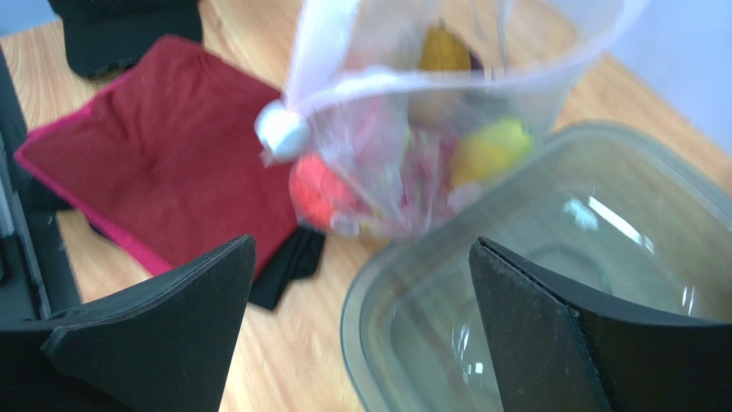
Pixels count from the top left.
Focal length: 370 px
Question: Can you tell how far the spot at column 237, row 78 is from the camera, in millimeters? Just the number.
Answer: 426

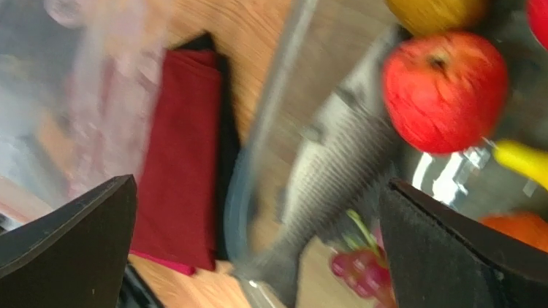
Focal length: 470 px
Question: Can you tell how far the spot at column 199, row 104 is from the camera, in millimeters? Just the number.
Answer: 445

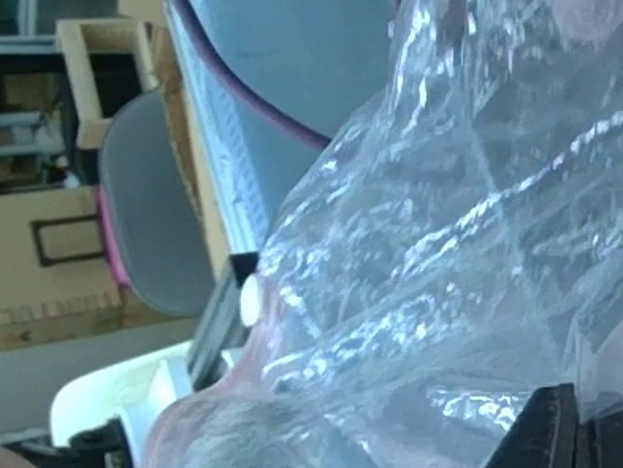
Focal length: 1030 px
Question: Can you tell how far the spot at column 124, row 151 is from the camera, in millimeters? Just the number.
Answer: 1679

